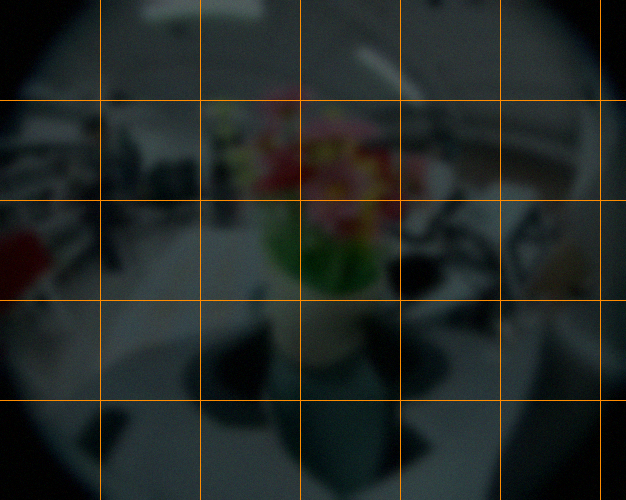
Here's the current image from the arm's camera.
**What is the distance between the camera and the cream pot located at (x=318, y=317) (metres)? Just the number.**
0.095

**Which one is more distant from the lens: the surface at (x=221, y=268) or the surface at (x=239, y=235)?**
surface at (x=239, y=235)

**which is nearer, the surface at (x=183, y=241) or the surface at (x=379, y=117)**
surface at (x=183, y=241)

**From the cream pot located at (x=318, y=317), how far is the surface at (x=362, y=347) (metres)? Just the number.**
0.086

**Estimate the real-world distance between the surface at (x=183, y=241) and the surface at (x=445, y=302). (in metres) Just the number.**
0.428

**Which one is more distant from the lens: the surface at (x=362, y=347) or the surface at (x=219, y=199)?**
surface at (x=219, y=199)

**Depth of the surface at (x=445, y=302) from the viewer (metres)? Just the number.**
0.089

